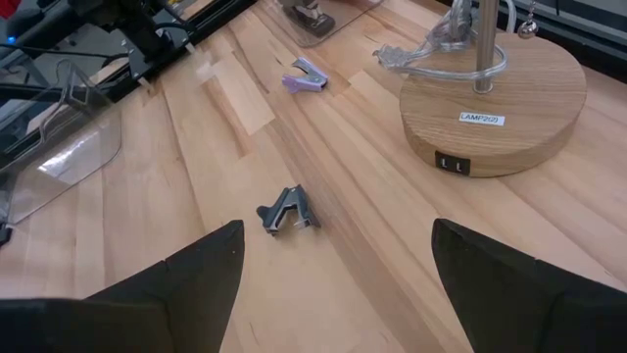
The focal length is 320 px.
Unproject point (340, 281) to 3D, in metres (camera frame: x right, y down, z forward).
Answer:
(0.025, 0.087, 0.266)

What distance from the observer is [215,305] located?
8.0 centimetres

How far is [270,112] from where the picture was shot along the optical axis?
0.413 meters

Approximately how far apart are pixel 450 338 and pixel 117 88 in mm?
659

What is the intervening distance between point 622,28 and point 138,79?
0.664 meters

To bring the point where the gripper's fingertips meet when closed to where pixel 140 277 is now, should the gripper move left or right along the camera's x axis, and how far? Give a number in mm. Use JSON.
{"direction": "left", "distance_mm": 46}

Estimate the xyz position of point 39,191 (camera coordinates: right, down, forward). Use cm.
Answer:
(-46.3, 2.3, 53.7)

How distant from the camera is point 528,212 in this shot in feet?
0.782

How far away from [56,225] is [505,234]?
22.64 inches

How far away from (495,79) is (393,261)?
0.177m

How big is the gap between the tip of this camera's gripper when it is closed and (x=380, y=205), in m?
0.186

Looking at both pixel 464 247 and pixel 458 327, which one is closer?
pixel 464 247

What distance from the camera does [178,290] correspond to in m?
0.062

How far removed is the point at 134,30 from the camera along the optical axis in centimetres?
54.8

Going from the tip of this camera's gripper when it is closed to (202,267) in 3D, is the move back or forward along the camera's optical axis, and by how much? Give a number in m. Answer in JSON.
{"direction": "back", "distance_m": 0.037}

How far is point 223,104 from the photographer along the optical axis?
1.521ft

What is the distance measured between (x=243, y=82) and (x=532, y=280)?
0.463m

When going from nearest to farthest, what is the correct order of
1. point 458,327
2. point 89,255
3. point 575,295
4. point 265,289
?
point 575,295 → point 458,327 → point 265,289 → point 89,255

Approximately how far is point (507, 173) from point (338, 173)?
0.148 metres

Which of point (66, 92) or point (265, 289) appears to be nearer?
point (265, 289)

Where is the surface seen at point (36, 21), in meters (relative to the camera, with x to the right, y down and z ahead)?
(-0.803, -0.460, 0.923)

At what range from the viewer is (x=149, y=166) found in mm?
455

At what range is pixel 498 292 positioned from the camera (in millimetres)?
74

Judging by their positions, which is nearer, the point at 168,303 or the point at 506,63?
the point at 168,303

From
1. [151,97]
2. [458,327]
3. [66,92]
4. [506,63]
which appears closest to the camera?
[458,327]

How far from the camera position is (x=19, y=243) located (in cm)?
48.1

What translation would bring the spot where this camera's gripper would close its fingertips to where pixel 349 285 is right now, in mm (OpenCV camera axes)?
(21, 70, 152)
